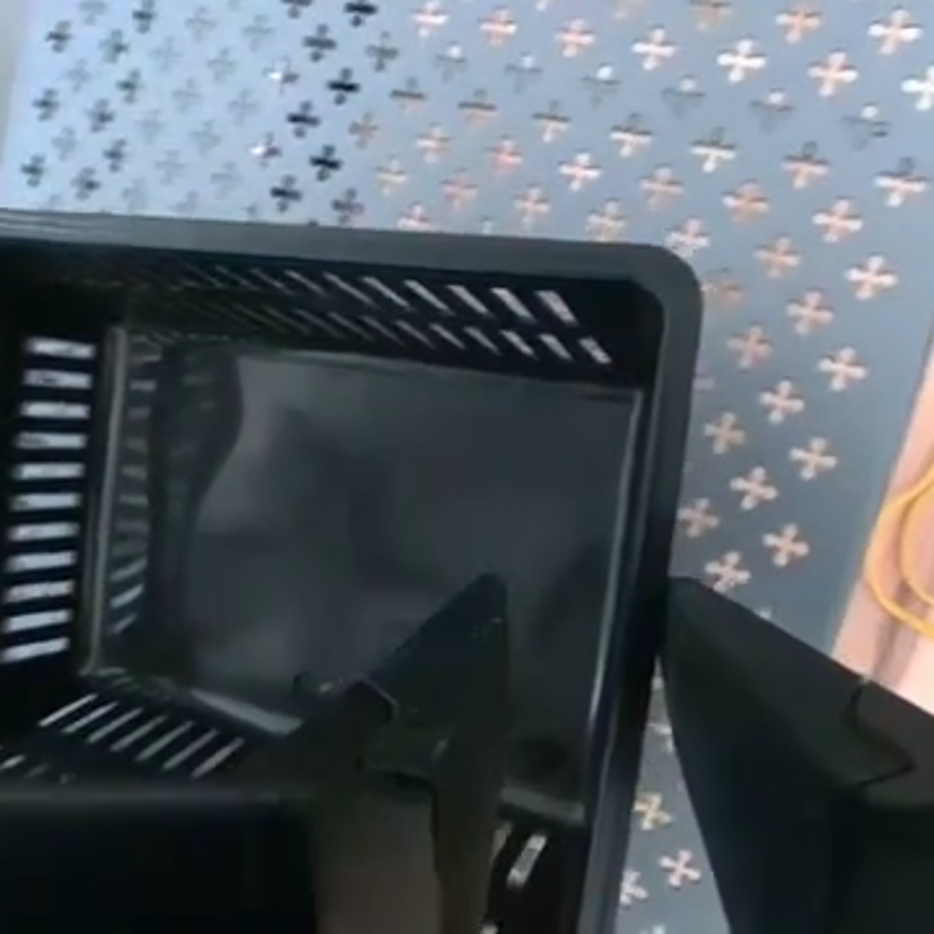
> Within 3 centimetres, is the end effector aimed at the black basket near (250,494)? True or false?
False.
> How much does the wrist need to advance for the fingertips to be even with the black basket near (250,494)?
About 0.076 metres.
